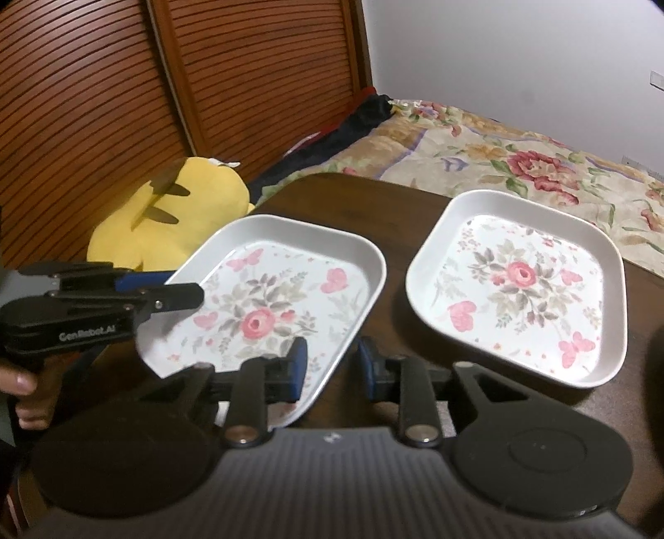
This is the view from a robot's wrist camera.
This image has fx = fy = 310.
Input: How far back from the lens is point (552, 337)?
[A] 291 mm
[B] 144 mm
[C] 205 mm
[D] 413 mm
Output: B
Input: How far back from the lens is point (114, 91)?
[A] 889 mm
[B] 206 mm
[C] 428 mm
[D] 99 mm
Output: C
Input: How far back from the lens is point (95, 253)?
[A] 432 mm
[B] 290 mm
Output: A
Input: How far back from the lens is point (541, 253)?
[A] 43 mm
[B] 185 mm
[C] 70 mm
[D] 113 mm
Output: B
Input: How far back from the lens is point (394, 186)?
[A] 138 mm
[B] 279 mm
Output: B
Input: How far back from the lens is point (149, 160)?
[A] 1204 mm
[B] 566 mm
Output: B
